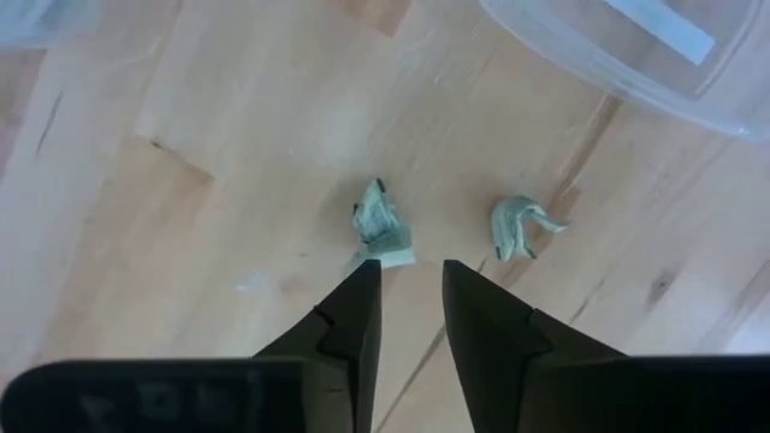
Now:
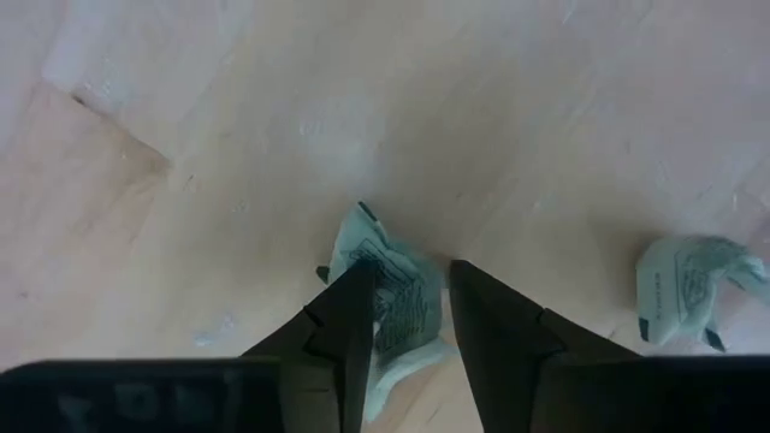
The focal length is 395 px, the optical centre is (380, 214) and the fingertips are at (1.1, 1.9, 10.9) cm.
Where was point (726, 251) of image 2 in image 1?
[522, 203]
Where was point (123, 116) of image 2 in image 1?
[183, 150]
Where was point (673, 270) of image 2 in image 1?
[503, 216]
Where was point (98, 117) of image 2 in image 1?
[165, 154]
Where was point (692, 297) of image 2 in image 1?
[513, 230]
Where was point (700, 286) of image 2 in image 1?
[514, 223]
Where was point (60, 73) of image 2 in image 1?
[144, 129]
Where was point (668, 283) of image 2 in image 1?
[503, 223]
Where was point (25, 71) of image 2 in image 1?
[122, 129]
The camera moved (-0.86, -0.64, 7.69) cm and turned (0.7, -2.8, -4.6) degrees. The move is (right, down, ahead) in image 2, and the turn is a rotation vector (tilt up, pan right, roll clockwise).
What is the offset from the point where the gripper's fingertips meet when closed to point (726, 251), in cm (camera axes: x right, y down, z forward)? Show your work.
Same point in image 1: (522, 203)
Lens distortion: small
Corrected for the turn = (522, 203) rotated by (-0.7, 2.8, 4.6) degrees = (544, 220)
Disparity in x = 544 - 726 = -182 px
Pixels from centre = 544 - 380 = 164 px
Depth = (focal length * move right - pixels from centre * move ahead) / disparity = (395 * (-0.86) - 164 * 7.69) / (-182) = (-339.7 - 1261.16) / (-182) = -1600.86 / (-182) = 8.8 cm
Right of the camera = (x - centre x) * depth / focal length = (726 - 380) * 8.8 / 395 = 7.7 cm
Down from the camera = (y - centre y) * depth / focal length = (251 - 214) * 8.8 / 395 = 0.8 cm
From the fingertips = (right, down, depth) - fingertips = (7.7, 0.8, 8.8) - (1.1, 1.9, 10.9) = (6.6, -1.1, -2.1) cm
Would closing now pinch that exact spot? no
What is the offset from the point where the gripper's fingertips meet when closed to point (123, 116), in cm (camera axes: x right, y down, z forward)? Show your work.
Same point in image 1: (183, 150)
Lens distortion: small
Corrected for the turn = (183, 150) rotated by (-0.7, 2.8, 4.6) degrees = (212, 142)
Disparity in x = 212 - 123 = 89 px
Pixels from centre = 212 - 380 = -168 px
Depth = (focal length * move right - pixels from centre * move ahead) / disparity = (395 * (-0.86) - (-168) * 7.69) / 89 = (-339.7 - (-1291.92)) / 89 = 952.22 / 89 = 10.7 cm
Right of the camera = (x - centre x) * depth / focal length = (123 - 380) * 10.7 / 395 = -7.0 cm
Down from the camera = (y - centre y) * depth / focal length = (116 - 214) * 10.7 / 395 = -2.7 cm
From the fingertips = (right, down, depth) - fingertips = (-7.0, -2.7, 10.7) - (1.1, 1.9, 10.9) = (-8.1, -4.6, -0.2) cm
Would closing now pinch that exact spot? no
